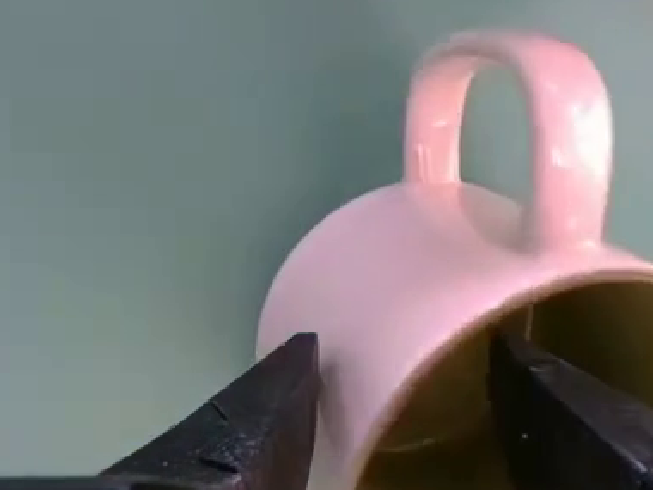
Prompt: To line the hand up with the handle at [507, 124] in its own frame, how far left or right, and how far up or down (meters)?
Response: Move the gripper 0.034 m to the right and 0.036 m up.

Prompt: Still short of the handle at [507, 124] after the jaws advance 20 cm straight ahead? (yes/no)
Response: no

